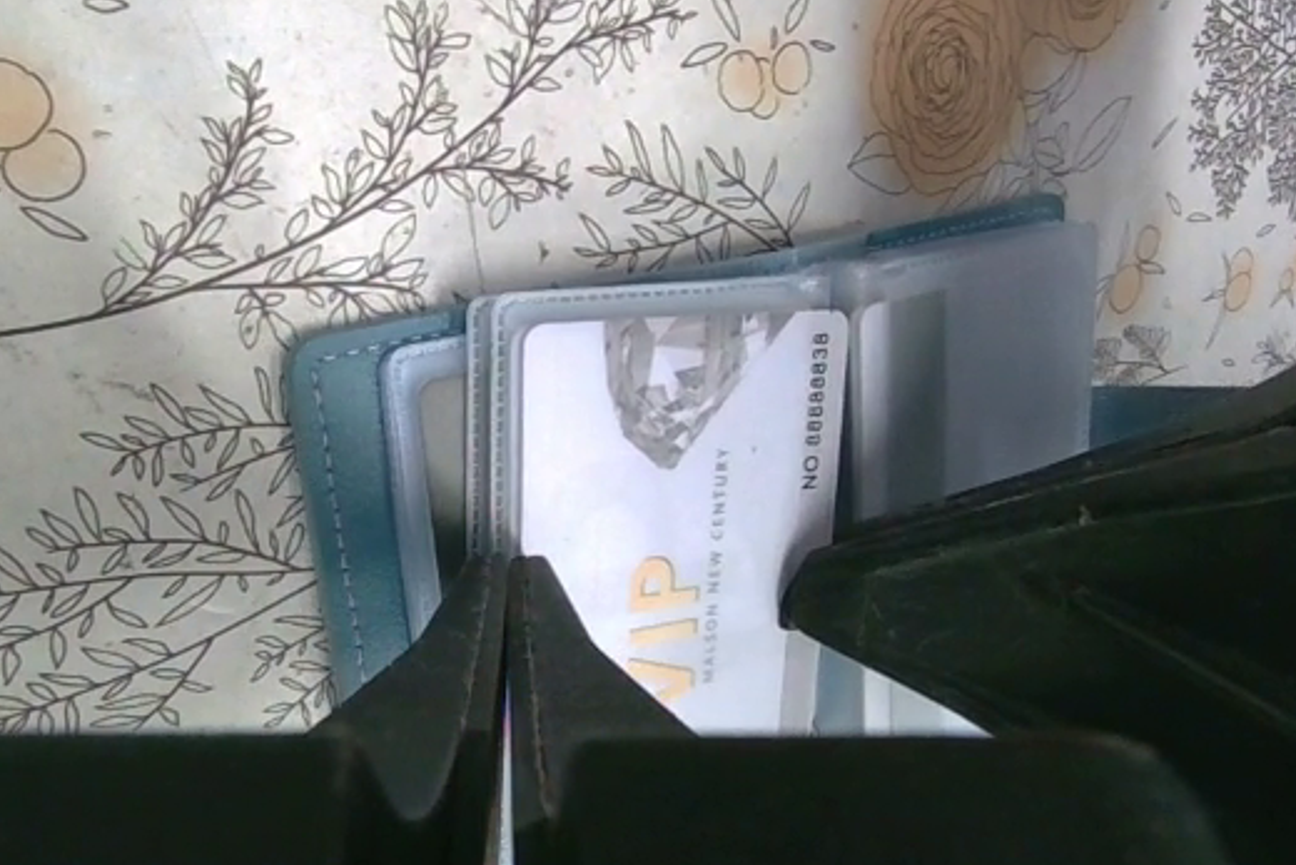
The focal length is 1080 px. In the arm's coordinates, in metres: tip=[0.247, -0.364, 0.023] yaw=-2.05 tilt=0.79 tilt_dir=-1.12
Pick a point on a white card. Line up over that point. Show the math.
White card: at (689, 469)
Spot straight below the gripper: (479, 545)
Error right in the image: about 0.031 m
Error up in the image: about 0.009 m
Image right, in the arm's axes = (cos(yaw), sin(yaw)) = (cos(-2.05), sin(-2.05)) = (-0.461, -0.887)
Image up, in the arm's axes = (-sin(yaw), cos(yaw)) = (0.887, -0.461)
Move = error right * image right + error up * image up = 0.031 * (-0.461, -0.887) + 0.009 * (0.887, -0.461) = (-0.006, -0.032) m
Target = tip + move = (0.247, -0.364) + (-0.006, -0.032) = (0.241, -0.396) m
Length of the move = sqrt((-0.006)^2 + (-0.032)^2) = 0.033 m
Lined up before the move (within 0.02 m)? 0.033 >= 0.02, so no
